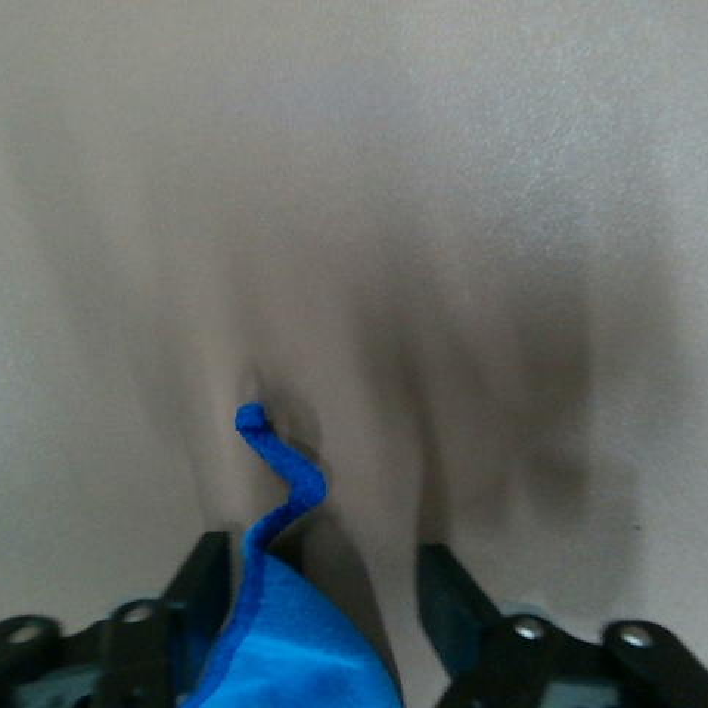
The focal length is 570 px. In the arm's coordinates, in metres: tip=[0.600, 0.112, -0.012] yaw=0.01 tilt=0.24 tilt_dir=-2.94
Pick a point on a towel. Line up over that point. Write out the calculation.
Towel: pixel (291, 636)
Spot straight below the gripper: (330, 564)
Offset right in the image ≈ 0.000 m
Offset up in the image ≈ -0.001 m
Image right, in the arm's axes = (cos(yaw), sin(yaw)) = (cos(0.01), sin(0.01)) = (1.000, 0.010)
Image up, in the arm's axes = (-sin(yaw), cos(yaw)) = (-0.010, 1.000)
Move = offset right · image right + offset up · image up = 0.000 · (1.000, 0.010) + (-0.001) · (-0.010, 1.000) = (0.000, -0.001) m
New position = tip + move = (0.600, 0.112) + (0.000, -0.001) = (0.600, 0.111) m
Distance to move = √(0.000² + (-0.001)²) = 0.001 m
Already lined up (within 0.02 m)? 0.001 < 0.02, so yes
